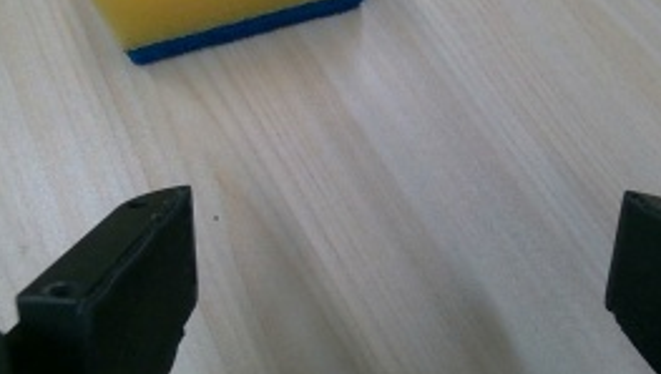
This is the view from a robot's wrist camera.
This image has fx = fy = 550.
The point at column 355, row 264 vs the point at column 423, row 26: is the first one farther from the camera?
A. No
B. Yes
A
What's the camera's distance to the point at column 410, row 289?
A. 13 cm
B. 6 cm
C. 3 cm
A
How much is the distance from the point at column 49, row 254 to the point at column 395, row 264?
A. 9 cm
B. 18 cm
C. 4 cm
A
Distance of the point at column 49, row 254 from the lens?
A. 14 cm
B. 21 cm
A
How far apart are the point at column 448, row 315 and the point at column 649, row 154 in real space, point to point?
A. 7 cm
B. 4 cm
A
